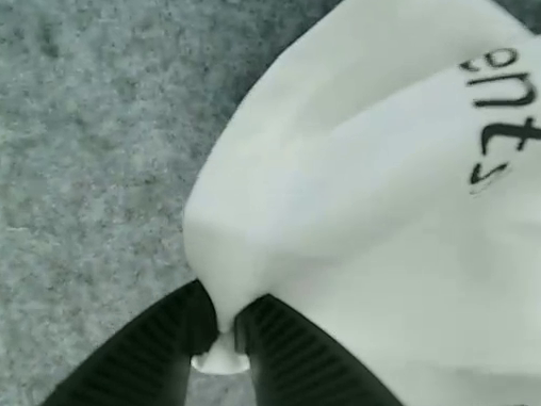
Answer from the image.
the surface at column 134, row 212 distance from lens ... 6.0 inches
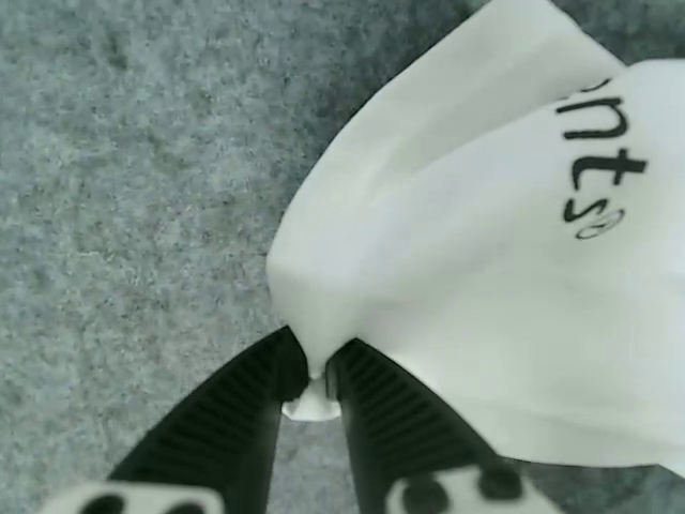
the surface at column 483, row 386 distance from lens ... 5.8 inches
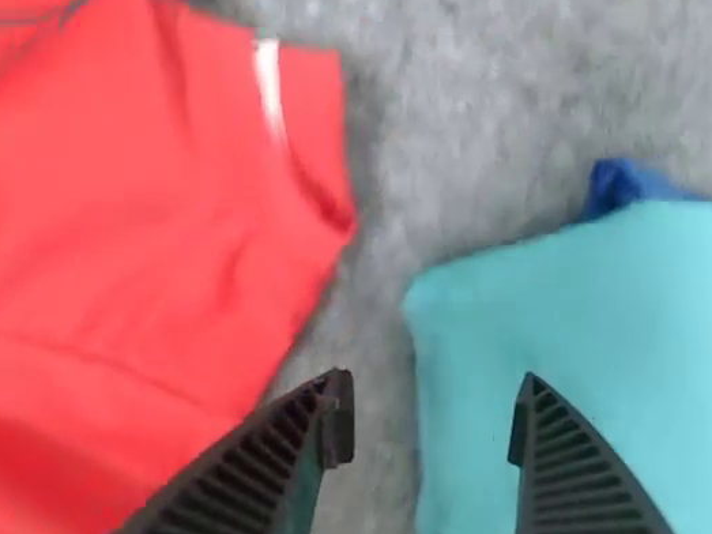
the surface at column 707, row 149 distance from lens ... 9.5 inches
